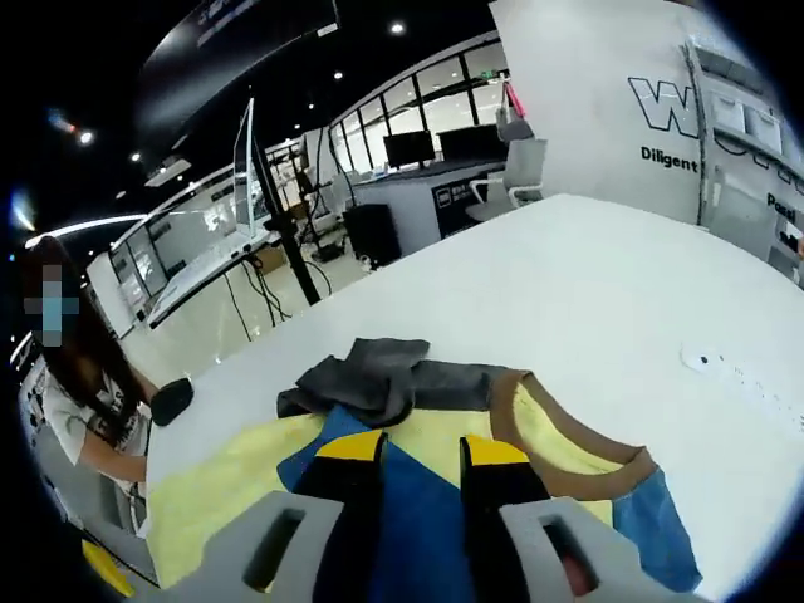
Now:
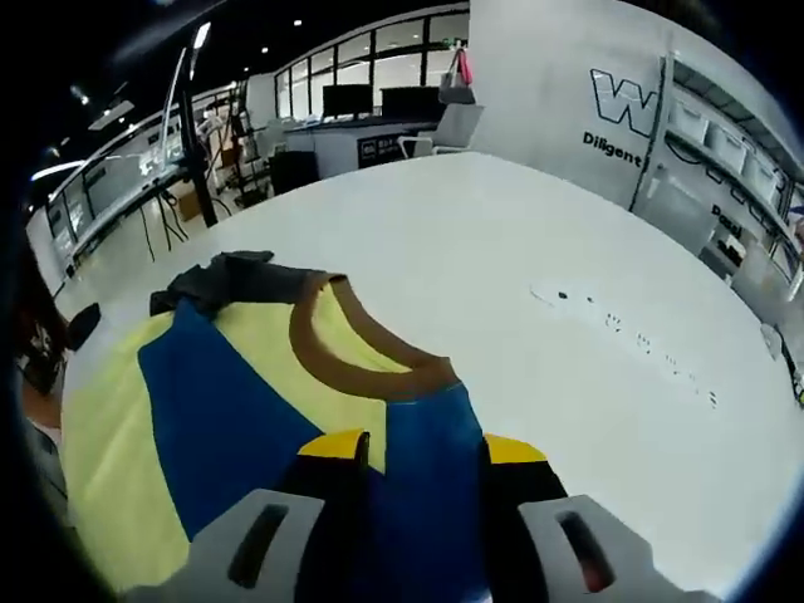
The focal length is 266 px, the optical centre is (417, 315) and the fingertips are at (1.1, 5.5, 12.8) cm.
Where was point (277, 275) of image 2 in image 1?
[450, 376]
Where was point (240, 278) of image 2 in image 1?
[407, 380]
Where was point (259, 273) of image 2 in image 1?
[428, 373]
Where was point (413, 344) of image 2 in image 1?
[616, 440]
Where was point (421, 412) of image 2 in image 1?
[635, 502]
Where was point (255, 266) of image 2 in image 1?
[422, 366]
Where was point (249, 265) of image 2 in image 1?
[415, 366]
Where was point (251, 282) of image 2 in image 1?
[423, 384]
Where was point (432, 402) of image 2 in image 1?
[642, 491]
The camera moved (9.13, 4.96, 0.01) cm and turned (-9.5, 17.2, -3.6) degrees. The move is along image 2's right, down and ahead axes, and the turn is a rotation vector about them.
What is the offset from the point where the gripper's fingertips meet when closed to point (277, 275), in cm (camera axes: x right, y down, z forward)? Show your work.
In image 1: (450, 376)
Lens distortion: too large to triangulate
Estimated depth ≈ 22.1 cm
Right of the camera ≈ -13.1 cm
Down from the camera ≈ -3.7 cm
Offset = (right, down, depth) - fingertips = (-13.1, -3.7, 22.1) - (1.1, 5.5, 12.8) = (-14.2, -9.2, 9.3) cm
Between the fingers? no
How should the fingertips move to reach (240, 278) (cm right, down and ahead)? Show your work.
In image 1: (407, 380)
Lens distortion: too large to triangulate
Estimated depth ≈ 20.8 cm
Right of the camera ≈ -16.7 cm
Down from the camera ≈ -3.5 cm
Offset = (right, down, depth) - fingertips = (-16.7, -3.5, 20.8) - (1.1, 5.5, 12.8) = (-17.8, -9.0, 8.0) cm
Between the fingers? no
